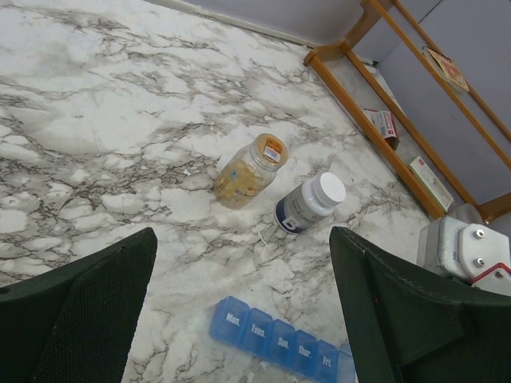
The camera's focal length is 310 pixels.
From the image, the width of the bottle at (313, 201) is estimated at 4.6 centimetres.
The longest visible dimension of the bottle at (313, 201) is 9.5 centimetres.
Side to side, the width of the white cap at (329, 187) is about 3.9 centimetres.
